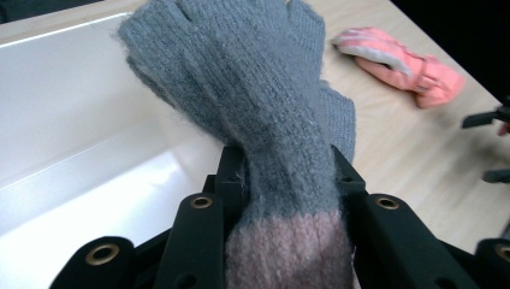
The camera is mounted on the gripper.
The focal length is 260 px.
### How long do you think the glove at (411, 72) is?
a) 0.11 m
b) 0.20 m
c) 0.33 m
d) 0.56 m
b)

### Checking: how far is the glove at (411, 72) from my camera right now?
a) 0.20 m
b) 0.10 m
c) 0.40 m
c)

